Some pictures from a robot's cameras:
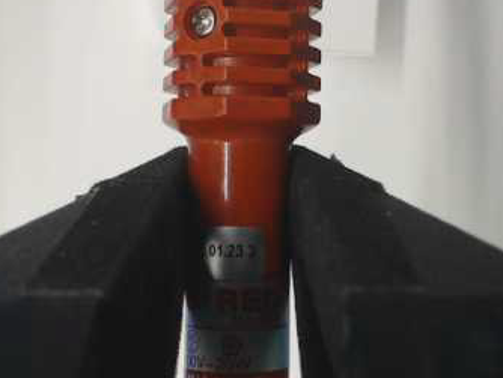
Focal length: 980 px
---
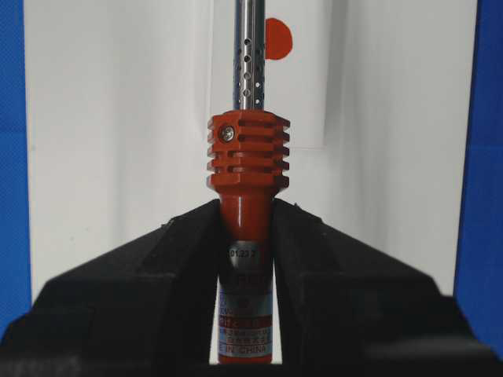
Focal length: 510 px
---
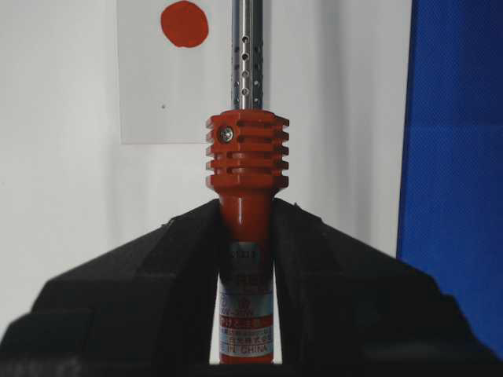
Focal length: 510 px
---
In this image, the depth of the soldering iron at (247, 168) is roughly 6 in.
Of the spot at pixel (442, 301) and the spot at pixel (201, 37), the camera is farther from the spot at pixel (201, 37).
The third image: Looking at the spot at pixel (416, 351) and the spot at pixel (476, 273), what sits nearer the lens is the spot at pixel (416, 351).
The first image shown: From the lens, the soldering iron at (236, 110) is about 6 in away.
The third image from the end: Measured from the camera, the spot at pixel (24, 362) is 3 in away.
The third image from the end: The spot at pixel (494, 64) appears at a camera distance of 11 in.
